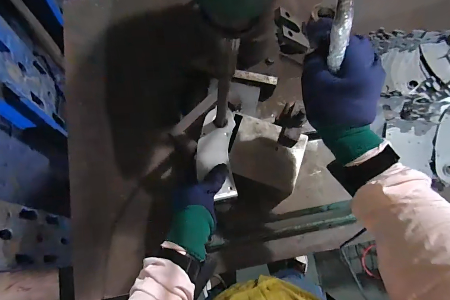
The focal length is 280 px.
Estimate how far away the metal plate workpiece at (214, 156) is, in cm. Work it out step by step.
Opposite edges: (214, 109), (217, 201)
Actual size: about 16.3 cm
Size in the image = sqrt((217 - 214)^2 + (201 - 109)^2) = 92 px
Distance = focal length * actual size / size in the image = 280 * 16.3 / 92 = 49.6 cm
